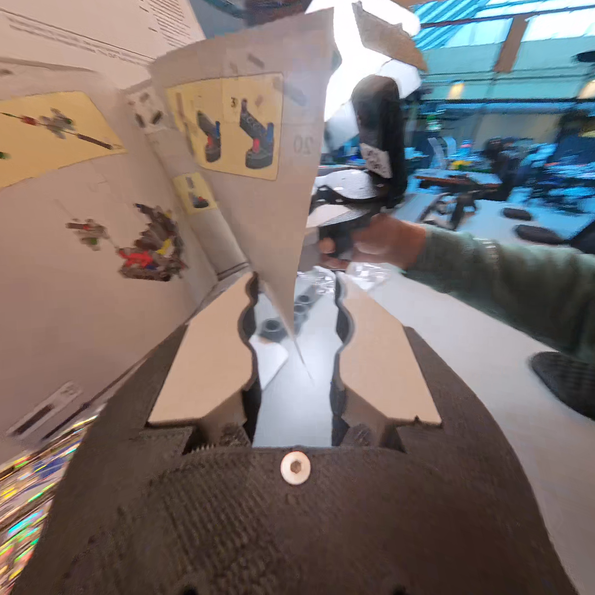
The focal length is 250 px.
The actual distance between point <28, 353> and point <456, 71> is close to 700.5 centimeters.
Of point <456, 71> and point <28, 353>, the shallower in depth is point <28, 353>.
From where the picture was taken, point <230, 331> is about 9.0 centimeters away.
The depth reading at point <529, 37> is 405.5 centimeters.
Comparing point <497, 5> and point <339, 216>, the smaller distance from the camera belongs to point <339, 216>.
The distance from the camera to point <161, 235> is 21.7 centimeters.
